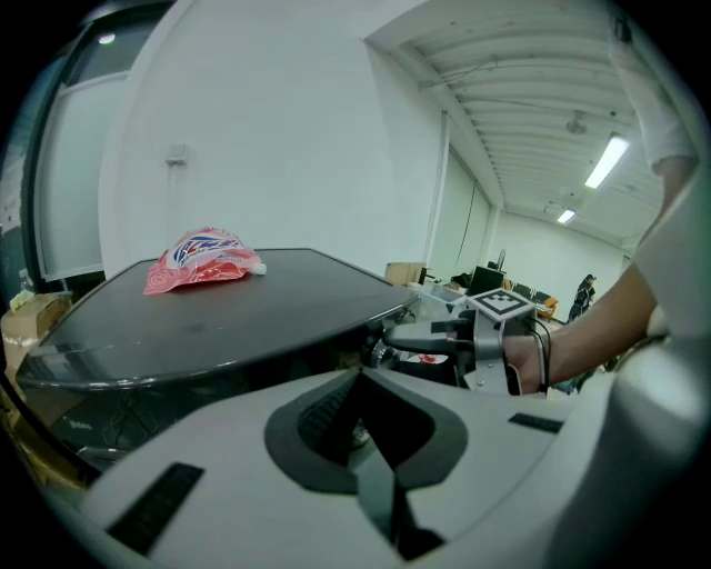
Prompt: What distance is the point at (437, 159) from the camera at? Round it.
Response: 133 centimetres.

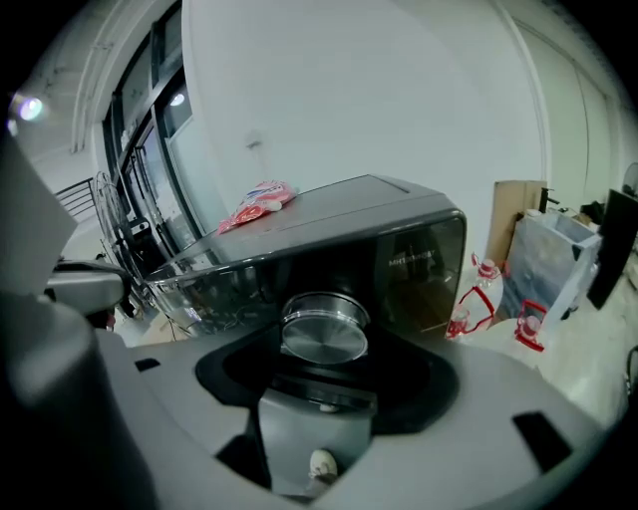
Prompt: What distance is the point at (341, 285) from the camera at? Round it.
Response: 9 centimetres.

